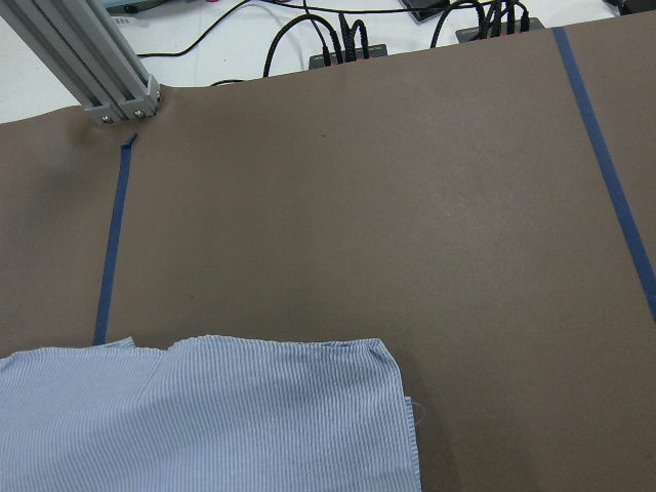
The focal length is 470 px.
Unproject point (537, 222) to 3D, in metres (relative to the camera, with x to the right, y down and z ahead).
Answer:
(0.153, -0.016, 0.349)

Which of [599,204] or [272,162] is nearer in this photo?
[599,204]

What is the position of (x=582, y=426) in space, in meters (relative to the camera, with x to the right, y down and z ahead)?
(0.155, 0.111, 0.289)

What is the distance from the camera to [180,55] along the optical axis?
644 mm

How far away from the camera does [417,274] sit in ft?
1.136

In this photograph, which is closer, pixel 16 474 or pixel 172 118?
pixel 16 474

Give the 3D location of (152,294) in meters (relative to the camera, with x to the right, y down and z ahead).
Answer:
(-0.140, 0.040, 0.376)

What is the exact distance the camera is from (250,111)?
0.439m

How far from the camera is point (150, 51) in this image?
25.86 inches

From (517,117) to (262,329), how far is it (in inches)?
10.49

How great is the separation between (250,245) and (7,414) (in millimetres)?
220

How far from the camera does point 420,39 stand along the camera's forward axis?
1.921ft

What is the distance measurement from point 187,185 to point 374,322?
206 mm

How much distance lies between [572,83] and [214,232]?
322mm

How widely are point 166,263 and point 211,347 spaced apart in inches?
3.35

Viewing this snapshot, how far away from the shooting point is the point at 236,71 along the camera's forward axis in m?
0.614

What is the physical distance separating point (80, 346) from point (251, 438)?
0.157m

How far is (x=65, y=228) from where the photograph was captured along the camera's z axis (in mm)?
417

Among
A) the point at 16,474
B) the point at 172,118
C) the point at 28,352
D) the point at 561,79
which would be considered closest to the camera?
the point at 16,474

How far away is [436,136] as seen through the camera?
39.5 centimetres

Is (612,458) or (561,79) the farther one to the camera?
(561,79)

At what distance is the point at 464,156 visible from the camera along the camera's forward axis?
1.254ft

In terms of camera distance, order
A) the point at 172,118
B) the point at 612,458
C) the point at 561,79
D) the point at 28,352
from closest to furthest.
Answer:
1. the point at 612,458
2. the point at 28,352
3. the point at 561,79
4. the point at 172,118
